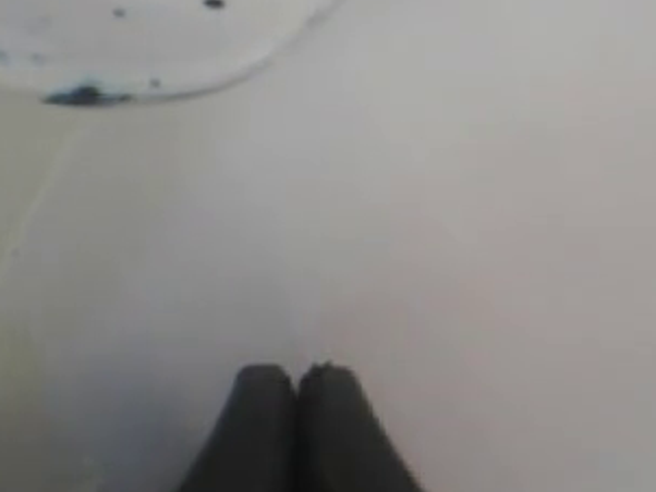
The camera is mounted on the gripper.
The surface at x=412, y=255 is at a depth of 149 millimetres.
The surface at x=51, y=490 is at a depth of 117 millimetres.
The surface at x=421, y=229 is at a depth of 151 millimetres.
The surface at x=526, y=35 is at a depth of 169 millimetres.
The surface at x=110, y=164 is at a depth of 127 millimetres.
